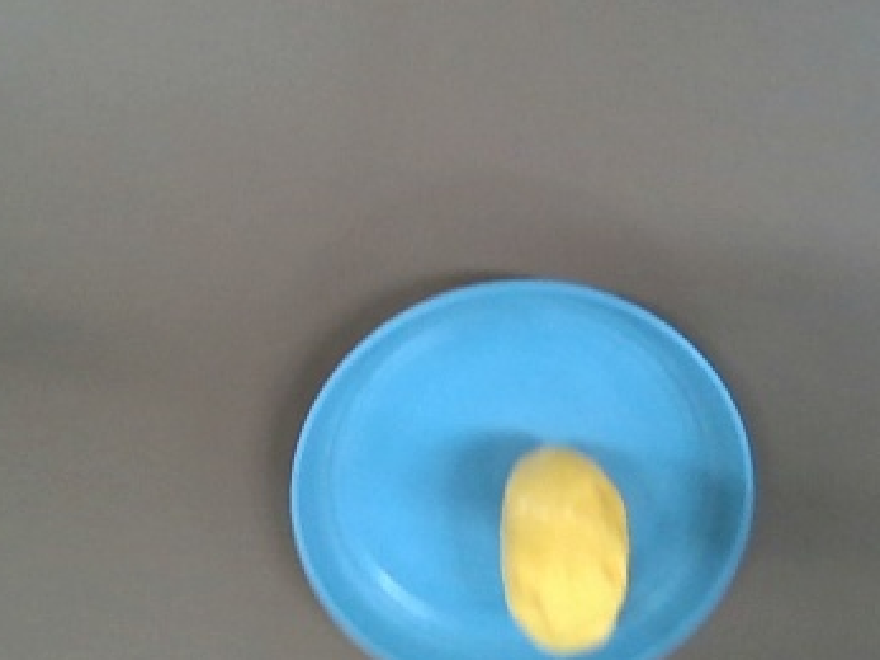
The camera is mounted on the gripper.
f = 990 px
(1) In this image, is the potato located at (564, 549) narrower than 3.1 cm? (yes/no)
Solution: No.
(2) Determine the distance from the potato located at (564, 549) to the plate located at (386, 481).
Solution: My estimate is 8.8 cm.
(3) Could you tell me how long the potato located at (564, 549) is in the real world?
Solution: About 8.9 cm, I think.
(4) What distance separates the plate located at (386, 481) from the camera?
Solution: 43.5 cm from the camera.
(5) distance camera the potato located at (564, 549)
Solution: Roughly 38.9 cm.
